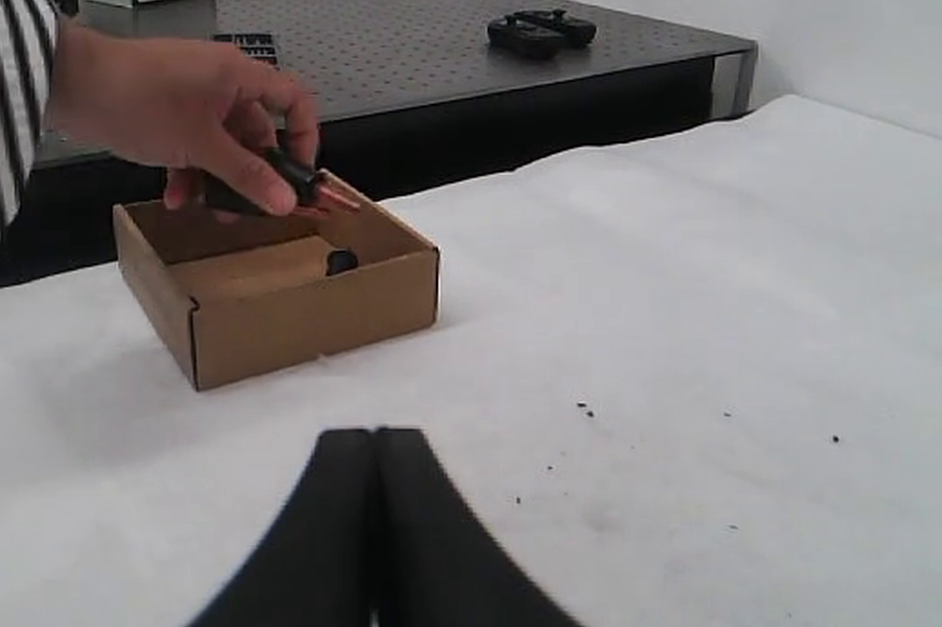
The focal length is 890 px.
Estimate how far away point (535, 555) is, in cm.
36.1
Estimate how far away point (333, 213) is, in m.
0.619
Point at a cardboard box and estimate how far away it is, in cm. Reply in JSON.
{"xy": [244, 278], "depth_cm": 58.0}
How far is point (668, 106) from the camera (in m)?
0.929
